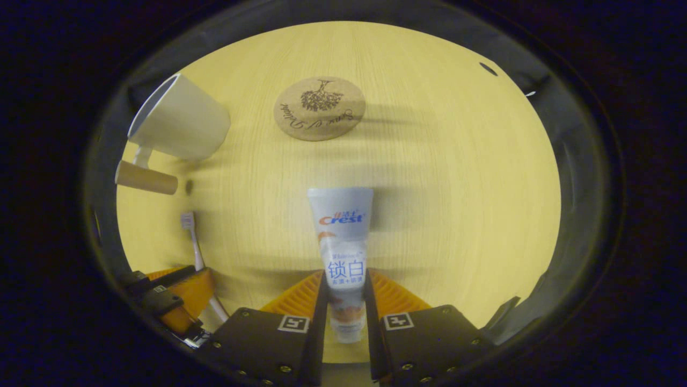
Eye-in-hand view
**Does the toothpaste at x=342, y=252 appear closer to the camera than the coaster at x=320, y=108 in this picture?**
Yes

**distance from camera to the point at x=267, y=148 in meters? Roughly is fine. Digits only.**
0.15

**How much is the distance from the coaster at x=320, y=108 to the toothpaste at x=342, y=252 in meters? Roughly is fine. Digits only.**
0.15

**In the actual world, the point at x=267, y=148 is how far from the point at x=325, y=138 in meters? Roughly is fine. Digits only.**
0.06

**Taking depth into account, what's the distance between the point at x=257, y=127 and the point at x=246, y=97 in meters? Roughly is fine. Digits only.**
0.07

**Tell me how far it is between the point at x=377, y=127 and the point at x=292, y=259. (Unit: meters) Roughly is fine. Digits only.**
0.16

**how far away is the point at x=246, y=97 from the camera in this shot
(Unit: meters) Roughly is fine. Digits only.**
0.16

